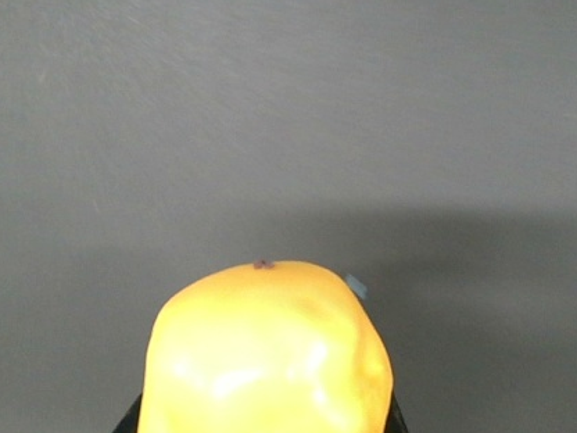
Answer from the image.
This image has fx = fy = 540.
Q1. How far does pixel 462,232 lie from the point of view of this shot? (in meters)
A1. 0.23 m.

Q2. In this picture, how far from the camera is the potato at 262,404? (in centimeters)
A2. 12 cm.

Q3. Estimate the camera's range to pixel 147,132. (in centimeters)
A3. 24 cm.

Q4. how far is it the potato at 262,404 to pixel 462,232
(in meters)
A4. 0.15 m.

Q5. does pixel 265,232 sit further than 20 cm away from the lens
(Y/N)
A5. Y.

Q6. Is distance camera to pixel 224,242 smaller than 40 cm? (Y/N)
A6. Y.

